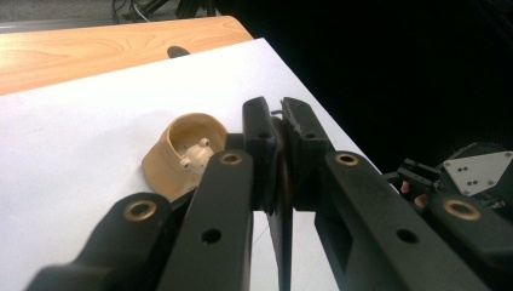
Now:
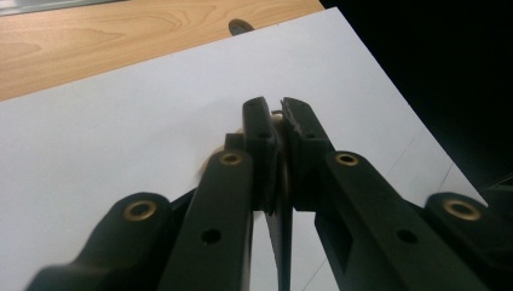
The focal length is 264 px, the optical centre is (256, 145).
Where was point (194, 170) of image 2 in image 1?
[136, 166]
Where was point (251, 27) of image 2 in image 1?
[187, 52]
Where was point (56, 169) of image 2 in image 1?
[0, 165]
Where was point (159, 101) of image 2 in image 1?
[102, 109]
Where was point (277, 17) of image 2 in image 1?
[212, 45]
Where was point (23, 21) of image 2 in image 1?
out of view
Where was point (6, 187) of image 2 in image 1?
out of view
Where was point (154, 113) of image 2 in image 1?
[98, 119]
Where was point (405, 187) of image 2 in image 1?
hidden
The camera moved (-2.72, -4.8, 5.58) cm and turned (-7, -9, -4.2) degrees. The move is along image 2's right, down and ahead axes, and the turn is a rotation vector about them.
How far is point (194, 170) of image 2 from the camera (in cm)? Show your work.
Same point in image 1: (136, 166)
Lens distortion: small
Corrected for the turn = (136, 166) rotated by (7, 9, 4.2) degrees = (183, 127)
Shift in y = 127 - 170 = -43 px
Pixels from centre = 127 - 145 = -18 px
Depth = (focal length * move down - pixels from centre * move ahead) / shift = (264 * (-4.8) - (-18) * 5.58) / (-43) = (-1267.2 - (-100.44)) / (-43) = -1166.76 / (-43) = 27.1 cm
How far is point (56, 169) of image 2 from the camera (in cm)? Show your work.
Same point in image 1: (0, 165)
Lens distortion: small
Corrected for the turn = (0, 165) rotated by (7, 9, 4.2) degrees = (70, 117)
Shift in y = 117 - 169 = -52 px
Pixels from centre = 117 - 145 = -28 px
Depth = (focal length * move down - pixels from centre * move ahead) / shift = (264 * (-4.8) - (-28) * 5.58) / (-52) = (-1267.2 - (-156.24)) / (-52) = -1110.96 / (-52) = 21.4 cm
